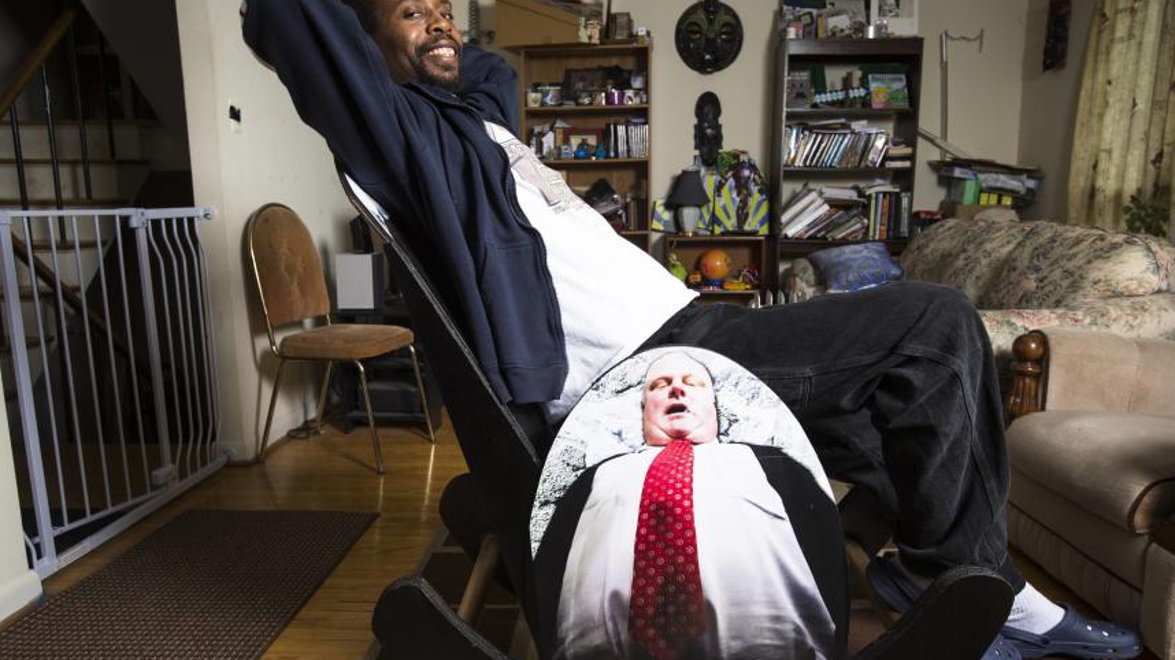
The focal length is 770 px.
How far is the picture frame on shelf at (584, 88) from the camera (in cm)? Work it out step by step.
Edges: (562, 88), (605, 88)
Real size: about 25.7 cm
Size in pixels = 605 - 562 = 43 px
Distance = focal length * real size / size in pixels = 770 * 25.7 / 43 = 460.2 cm
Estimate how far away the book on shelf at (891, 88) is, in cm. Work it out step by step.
Edges: (868, 90), (910, 90)
Real size: about 24.4 cm
Size in pixels = 910 - 868 = 42 px
Distance = focal length * real size / size in pixels = 770 * 24.4 / 42 = 447.3 cm
